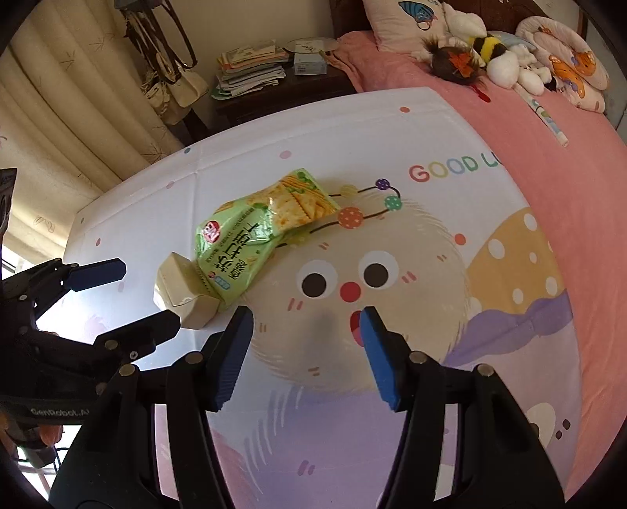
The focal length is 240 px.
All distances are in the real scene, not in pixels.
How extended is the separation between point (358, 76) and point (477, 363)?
80.9cm

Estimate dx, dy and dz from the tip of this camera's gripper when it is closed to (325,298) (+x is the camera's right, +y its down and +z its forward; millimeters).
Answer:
(10, -2, 39)

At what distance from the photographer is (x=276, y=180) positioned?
223 mm

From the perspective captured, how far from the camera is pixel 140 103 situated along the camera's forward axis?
466mm

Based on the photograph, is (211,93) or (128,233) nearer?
(128,233)

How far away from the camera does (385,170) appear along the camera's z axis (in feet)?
0.679

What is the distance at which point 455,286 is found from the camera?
0.504ft

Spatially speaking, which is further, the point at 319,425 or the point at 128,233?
the point at 128,233

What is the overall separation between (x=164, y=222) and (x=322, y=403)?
23.2 cm

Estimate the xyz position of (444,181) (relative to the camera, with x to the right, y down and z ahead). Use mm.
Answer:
(124, -62, 192)

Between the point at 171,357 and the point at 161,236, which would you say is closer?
the point at 171,357

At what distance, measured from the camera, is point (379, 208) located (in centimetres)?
19.1

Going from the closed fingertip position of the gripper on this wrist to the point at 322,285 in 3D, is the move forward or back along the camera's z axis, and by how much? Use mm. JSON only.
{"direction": "forward", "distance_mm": 44}

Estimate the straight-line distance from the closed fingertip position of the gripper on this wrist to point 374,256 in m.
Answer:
0.072

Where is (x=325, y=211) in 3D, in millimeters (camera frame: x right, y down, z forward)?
(11, -25, 164)

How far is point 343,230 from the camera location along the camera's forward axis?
0.619 feet

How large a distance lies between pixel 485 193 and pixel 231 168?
259 mm

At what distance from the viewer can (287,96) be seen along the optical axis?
68.3cm

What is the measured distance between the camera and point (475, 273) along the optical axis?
15.4 cm

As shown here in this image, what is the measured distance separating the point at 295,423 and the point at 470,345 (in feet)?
0.435

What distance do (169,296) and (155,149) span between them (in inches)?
21.27

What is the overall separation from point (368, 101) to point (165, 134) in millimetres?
645

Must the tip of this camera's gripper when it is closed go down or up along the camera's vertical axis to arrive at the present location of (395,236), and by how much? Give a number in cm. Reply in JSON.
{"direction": "up", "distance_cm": 4.6}

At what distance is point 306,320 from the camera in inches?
6.46

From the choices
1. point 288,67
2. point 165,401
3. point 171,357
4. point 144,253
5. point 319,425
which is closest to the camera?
point 165,401

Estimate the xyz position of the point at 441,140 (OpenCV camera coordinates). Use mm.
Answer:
(140, -116, 214)

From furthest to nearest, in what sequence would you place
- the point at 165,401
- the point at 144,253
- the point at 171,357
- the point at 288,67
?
the point at 288,67 > the point at 144,253 > the point at 171,357 > the point at 165,401
